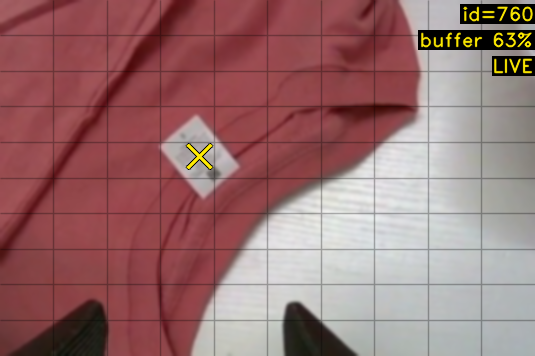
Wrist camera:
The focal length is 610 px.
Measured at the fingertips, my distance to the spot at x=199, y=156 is 0.175 metres.
